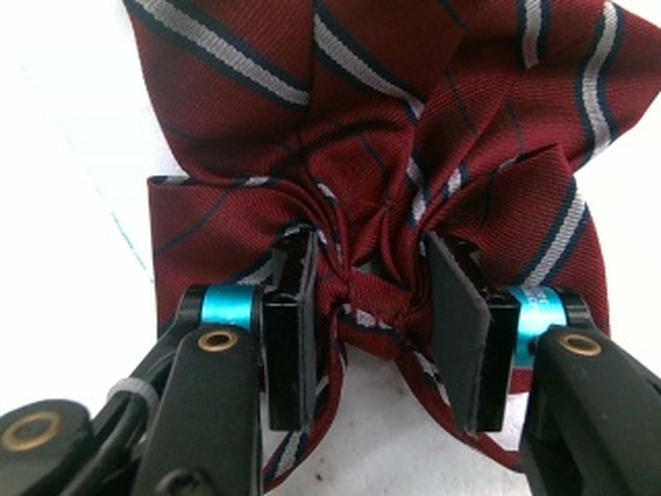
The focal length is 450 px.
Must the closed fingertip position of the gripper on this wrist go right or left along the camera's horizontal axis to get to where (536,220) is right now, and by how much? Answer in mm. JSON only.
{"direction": "right", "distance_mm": 30}

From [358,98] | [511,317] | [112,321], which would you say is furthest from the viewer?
[112,321]

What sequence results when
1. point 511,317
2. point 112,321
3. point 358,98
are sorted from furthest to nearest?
point 112,321
point 358,98
point 511,317

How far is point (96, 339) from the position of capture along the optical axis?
0.11 m

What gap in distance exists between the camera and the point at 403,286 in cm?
9.6

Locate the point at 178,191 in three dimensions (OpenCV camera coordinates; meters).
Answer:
(-0.031, -0.012, 0.090)

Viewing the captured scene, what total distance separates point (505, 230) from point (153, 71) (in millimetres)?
73

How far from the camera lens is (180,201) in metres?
0.09

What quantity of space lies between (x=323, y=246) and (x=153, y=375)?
0.04m

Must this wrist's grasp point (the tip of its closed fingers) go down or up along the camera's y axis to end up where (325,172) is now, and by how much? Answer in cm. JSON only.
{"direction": "up", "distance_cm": 2.2}

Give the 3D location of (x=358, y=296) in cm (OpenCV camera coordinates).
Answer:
(0.6, 1.0, 9.4)

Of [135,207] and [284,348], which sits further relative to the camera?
[135,207]

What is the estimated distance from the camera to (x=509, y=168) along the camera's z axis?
91 mm

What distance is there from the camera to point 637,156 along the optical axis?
11.7 centimetres

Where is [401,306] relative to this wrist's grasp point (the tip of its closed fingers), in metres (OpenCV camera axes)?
(0.005, 0.006, -0.018)

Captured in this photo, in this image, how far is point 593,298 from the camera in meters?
0.09

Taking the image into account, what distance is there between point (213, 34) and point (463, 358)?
0.07 meters

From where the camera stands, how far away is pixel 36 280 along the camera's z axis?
0.11 m

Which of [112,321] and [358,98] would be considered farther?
[112,321]

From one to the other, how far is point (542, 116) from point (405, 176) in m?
0.03

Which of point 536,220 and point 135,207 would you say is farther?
point 135,207

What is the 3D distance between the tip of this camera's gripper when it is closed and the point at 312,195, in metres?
0.03

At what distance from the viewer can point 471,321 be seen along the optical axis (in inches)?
2.83

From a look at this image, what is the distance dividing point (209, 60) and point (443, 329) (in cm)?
6.5

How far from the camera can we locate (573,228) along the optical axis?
8.6 cm

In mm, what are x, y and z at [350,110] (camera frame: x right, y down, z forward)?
(4, -28, 91)

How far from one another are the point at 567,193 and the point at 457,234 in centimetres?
2.2
